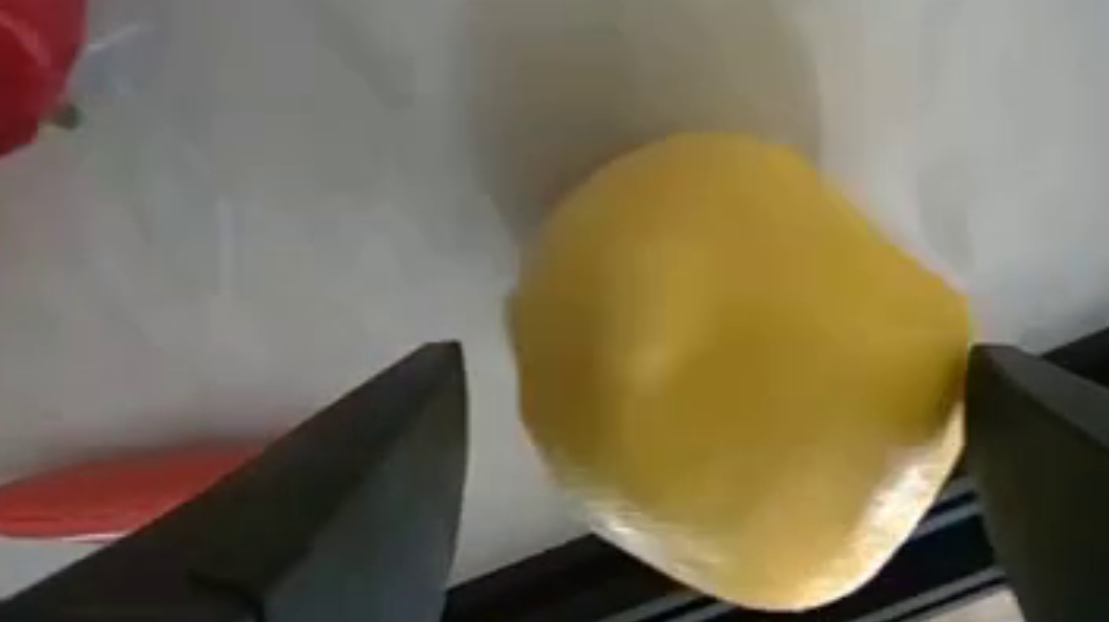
What's the distance to the lemon from the camera position?
A: 10.1 centimetres B: 19.5 centimetres
Answer:
A
What's the minimum gripper opening that fits around the lemon?
A: 14.9 centimetres B: 8.7 centimetres C: 5.1 centimetres D: 25.6 centimetres
Answer:
C
